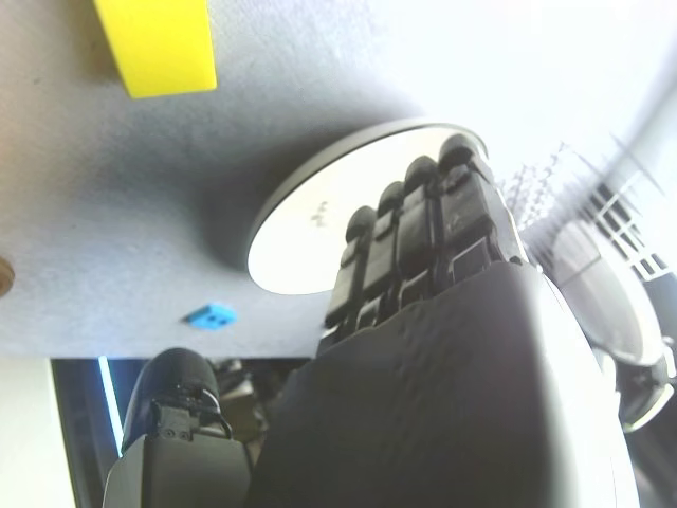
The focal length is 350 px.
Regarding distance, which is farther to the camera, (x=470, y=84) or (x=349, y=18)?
(x=470, y=84)

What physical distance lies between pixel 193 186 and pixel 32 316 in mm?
138

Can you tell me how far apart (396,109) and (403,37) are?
4.4cm

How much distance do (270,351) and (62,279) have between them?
367mm

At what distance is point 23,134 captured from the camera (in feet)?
0.395

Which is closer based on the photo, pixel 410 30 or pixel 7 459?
pixel 410 30

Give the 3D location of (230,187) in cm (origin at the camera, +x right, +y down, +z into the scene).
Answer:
(-7.4, -4.6, 19.5)

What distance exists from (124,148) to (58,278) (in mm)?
102

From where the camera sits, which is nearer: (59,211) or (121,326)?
(59,211)

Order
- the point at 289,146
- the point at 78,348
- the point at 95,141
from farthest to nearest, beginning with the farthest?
1. the point at 78,348
2. the point at 289,146
3. the point at 95,141

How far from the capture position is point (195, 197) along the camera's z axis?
0.190m

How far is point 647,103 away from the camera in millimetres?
405

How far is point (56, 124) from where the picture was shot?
12.3 centimetres

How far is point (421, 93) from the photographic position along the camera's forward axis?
0.677 feet

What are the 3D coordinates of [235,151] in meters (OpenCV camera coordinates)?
(-0.064, -0.060, 0.175)

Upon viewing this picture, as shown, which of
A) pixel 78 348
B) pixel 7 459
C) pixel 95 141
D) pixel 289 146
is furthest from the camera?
pixel 7 459

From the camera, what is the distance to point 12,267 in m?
0.169

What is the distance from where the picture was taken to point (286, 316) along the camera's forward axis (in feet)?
1.428

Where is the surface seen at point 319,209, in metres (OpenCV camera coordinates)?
(-0.031, -0.045, 0.254)

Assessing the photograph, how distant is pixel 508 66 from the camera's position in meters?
0.224

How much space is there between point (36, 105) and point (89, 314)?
168 mm

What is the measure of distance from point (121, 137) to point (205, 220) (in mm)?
74

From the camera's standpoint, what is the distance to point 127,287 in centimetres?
23.0
